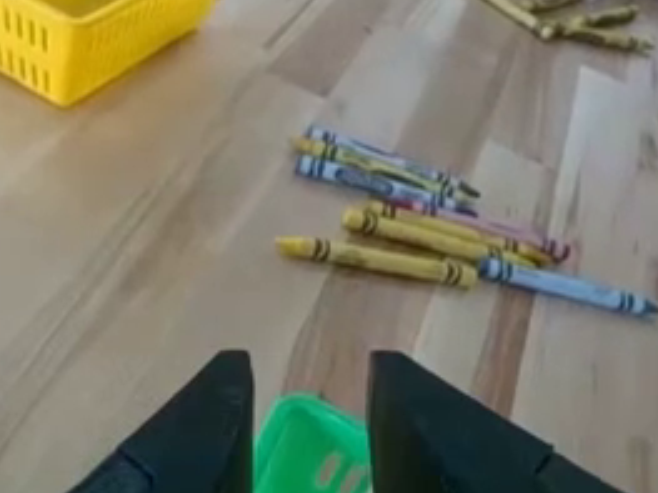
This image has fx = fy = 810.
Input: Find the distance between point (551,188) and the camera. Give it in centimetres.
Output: 45.0 centimetres.
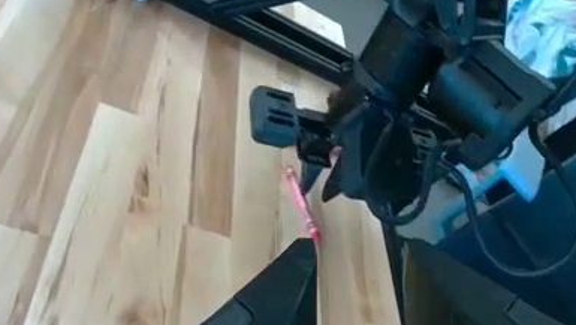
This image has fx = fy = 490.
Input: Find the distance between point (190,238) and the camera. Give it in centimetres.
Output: 39.8 centimetres.
